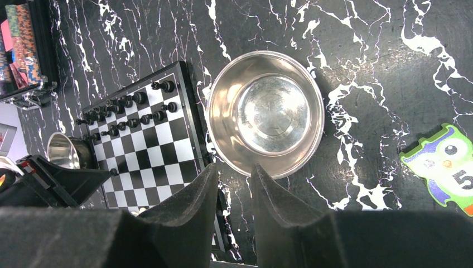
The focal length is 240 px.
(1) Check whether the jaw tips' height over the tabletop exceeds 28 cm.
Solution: no
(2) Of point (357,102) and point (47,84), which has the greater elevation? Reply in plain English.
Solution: Point (47,84) is higher.
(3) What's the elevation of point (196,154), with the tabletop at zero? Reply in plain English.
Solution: It's 1.6 cm up.
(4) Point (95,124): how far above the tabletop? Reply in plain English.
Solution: It's 1.7 cm up.
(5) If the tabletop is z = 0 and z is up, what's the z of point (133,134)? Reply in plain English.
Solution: Its height is 1.7 cm.
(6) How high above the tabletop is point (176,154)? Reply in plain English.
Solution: It's 1.6 cm up.
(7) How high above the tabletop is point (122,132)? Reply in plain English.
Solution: It's 1.7 cm up.
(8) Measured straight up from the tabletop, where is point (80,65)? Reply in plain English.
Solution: Its height is 0.0 cm.
